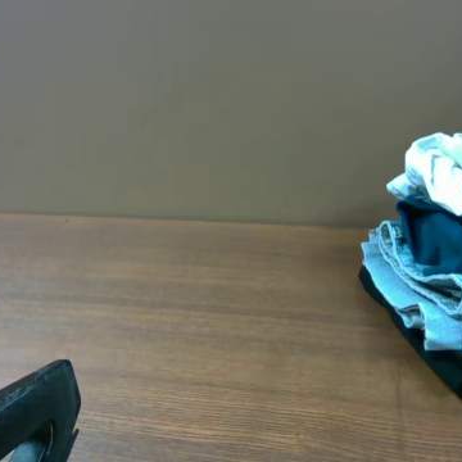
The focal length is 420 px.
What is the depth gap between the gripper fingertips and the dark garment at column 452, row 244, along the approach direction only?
Around 26.3 centimetres to go.

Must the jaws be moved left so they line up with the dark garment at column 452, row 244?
No.

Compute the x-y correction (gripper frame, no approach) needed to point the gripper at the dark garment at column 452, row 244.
It's 14.6 centimetres right and 9.6 centimetres down in the gripper's frame.

